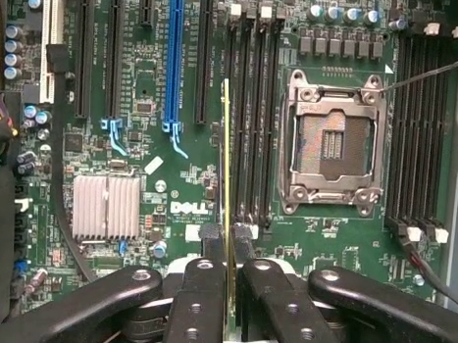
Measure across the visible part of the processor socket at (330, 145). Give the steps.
Real size ≈ 8.4 cm
Endpoints: (328, 204), (334, 86)
Size in pixels = sqrt((334 - 328)^2 + (204 - 86)^2) = 118 px
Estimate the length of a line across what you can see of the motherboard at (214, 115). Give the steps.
Real size ≈ 30.5 cm
Endpoints: (24, 117), (452, 114)
Size in pixels = sqrt((452 - 24)^2 + (117 - 114)^2) = 428 px
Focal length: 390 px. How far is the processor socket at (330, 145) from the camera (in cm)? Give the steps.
Depth = focal length * real size / size in pixels = 390 * 8.4 / 118 = 27.8 cm
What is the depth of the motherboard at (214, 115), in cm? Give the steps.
Depth = focal length * real size / size in pixels = 390 * 30.5 / 428 = 27.8 cm
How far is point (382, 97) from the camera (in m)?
0.28
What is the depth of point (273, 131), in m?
0.27
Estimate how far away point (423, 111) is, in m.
0.28
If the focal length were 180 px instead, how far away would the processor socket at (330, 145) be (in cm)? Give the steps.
Depth = focal length * real size / size in pixels = 180 * 8.4 / 118 = 12.8 cm
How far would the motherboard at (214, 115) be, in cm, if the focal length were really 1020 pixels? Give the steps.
Depth = focal length * real size / size in pixels = 1020 * 30.5 / 428 = 72.7 cm
